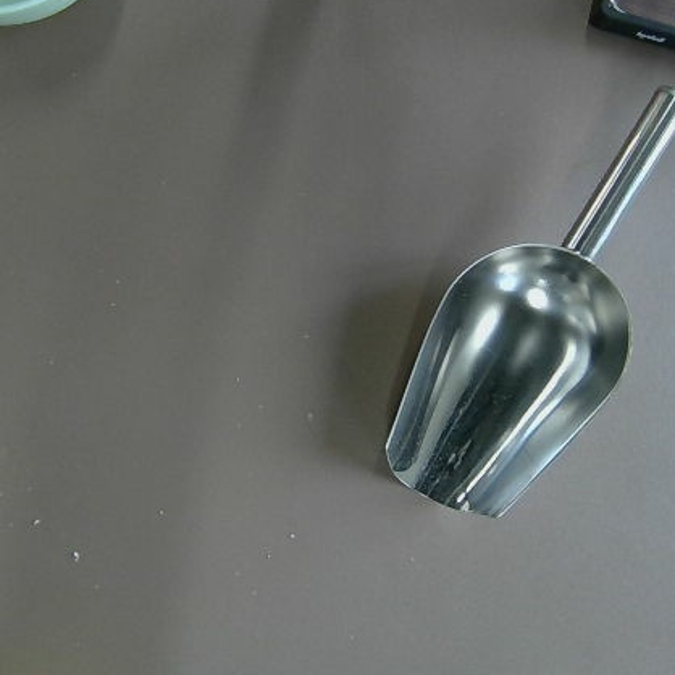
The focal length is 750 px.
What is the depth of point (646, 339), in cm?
41.1
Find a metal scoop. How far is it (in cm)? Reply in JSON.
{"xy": [524, 352], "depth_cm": 38.4}
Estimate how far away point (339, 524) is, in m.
0.396
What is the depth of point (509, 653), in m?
0.396
